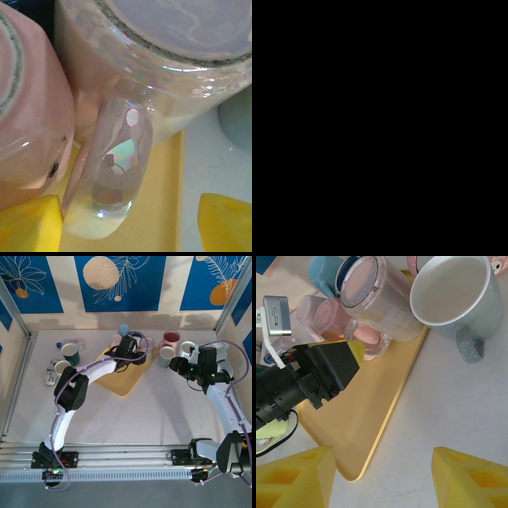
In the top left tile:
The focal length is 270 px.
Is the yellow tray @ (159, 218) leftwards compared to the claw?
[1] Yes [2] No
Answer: [2]
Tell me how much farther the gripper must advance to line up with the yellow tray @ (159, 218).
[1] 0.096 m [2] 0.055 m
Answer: [2]
